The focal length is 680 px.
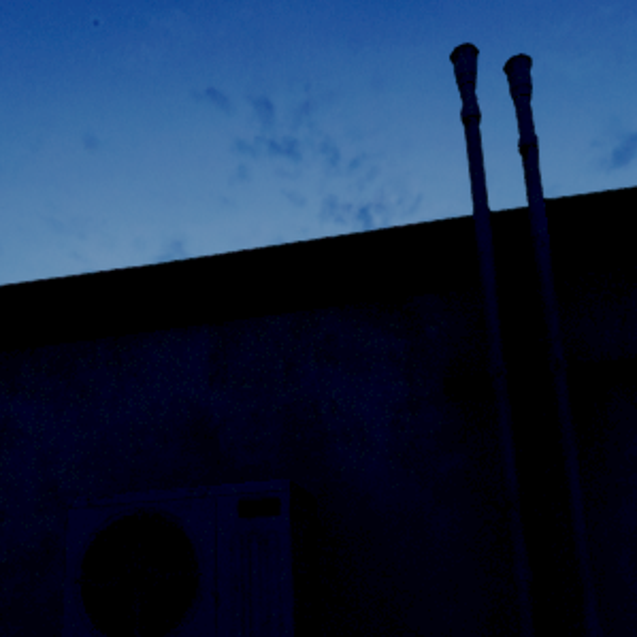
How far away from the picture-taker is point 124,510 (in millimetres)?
2192

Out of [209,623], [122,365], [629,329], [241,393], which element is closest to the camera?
[209,623]

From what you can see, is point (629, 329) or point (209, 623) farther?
point (629, 329)

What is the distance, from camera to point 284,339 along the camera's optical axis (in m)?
2.78

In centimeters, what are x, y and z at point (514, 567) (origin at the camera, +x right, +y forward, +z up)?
(64, 211, -82)

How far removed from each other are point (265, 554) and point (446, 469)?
77 centimetres

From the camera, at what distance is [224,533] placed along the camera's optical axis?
6.84 ft

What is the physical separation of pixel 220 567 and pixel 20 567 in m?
1.10

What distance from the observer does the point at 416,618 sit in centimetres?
223

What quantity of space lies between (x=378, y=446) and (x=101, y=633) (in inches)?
45.5

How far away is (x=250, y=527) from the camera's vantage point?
2072 millimetres

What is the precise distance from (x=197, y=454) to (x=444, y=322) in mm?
1097

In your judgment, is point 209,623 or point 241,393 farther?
point 241,393

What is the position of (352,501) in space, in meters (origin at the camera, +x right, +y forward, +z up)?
(0.13, 2.45, -0.69)

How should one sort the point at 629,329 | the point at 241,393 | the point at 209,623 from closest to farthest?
1. the point at 209,623
2. the point at 629,329
3. the point at 241,393

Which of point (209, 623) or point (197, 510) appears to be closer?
point (209, 623)

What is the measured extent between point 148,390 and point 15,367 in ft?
2.13

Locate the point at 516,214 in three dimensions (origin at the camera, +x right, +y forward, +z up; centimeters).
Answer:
(75, 267, 37)

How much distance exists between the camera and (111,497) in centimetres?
222

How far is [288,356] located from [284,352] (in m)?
0.03

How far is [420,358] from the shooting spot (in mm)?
2613

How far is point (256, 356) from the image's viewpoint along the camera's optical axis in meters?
2.78

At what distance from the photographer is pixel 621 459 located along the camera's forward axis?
2.30 meters
